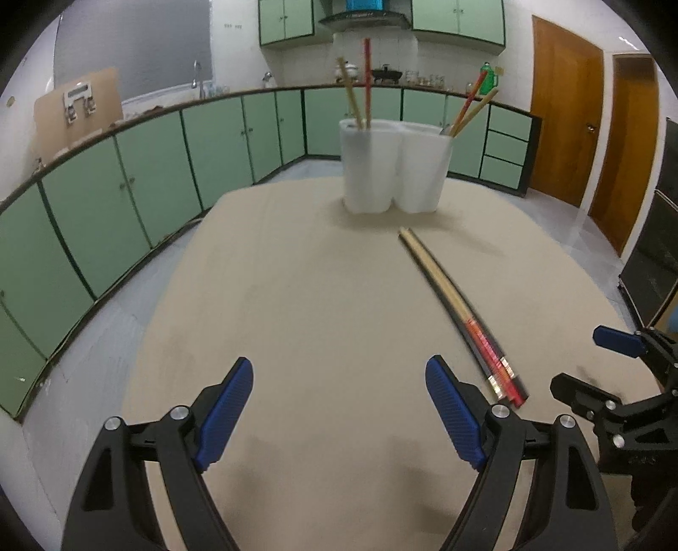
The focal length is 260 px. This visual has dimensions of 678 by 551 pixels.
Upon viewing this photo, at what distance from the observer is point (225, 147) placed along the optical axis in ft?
4.574

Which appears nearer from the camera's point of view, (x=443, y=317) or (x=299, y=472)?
(x=299, y=472)

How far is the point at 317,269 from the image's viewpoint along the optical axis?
25.9cm

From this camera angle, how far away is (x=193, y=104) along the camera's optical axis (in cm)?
104.0

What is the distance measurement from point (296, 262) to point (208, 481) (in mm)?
217

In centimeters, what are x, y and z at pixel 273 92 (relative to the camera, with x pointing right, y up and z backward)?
(-51.7, 155.1, -158.5)

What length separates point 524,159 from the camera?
60.30 inches

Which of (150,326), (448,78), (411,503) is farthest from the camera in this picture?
(448,78)

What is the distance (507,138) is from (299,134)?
1.847 m

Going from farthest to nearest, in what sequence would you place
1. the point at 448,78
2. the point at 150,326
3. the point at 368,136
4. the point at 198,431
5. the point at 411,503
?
1. the point at 448,78
2. the point at 368,136
3. the point at 150,326
4. the point at 411,503
5. the point at 198,431

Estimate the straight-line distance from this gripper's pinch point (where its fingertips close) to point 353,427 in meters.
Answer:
0.055

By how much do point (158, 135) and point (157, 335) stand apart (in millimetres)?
1366

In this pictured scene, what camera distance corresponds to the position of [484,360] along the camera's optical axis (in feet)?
0.566

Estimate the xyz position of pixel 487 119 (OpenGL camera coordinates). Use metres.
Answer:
(1.174, 1.330, -1.480)

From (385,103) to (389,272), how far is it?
2161 mm

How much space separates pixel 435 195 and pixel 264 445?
1.171ft

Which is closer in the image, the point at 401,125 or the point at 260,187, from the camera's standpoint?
the point at 401,125

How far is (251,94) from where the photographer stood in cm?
138.3

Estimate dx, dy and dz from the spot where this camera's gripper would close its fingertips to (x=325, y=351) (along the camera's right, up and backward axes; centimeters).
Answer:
(-1.0, -1.2, -5.9)

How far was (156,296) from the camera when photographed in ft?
3.167

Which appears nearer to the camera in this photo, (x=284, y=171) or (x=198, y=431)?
(x=198, y=431)

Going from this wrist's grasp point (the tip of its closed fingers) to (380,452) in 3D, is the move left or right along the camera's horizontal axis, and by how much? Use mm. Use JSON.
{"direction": "right", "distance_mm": 26}

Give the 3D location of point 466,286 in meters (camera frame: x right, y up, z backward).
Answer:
(0.127, 0.002, -0.237)

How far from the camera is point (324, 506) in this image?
0.355 feet

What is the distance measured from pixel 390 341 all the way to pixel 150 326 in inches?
8.87

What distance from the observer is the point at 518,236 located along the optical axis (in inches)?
12.37

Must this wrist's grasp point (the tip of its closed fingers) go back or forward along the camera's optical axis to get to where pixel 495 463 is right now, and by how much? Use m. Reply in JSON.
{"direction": "back", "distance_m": 0.082}
